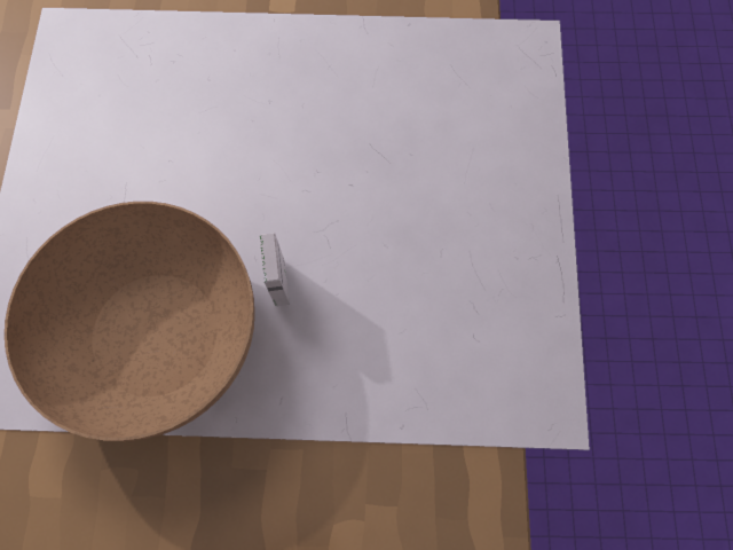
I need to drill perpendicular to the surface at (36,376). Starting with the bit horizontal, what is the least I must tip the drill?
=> 20°
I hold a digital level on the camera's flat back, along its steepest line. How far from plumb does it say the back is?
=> 71°
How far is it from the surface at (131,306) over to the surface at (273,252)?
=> 11.8 centimetres
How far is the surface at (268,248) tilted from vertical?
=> 90°
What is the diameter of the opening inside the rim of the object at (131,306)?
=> 14.7 centimetres
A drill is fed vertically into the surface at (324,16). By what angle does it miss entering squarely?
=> 6°
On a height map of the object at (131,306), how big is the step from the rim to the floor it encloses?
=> 5.2 centimetres
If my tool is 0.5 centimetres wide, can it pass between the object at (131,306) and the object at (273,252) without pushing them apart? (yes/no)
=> yes
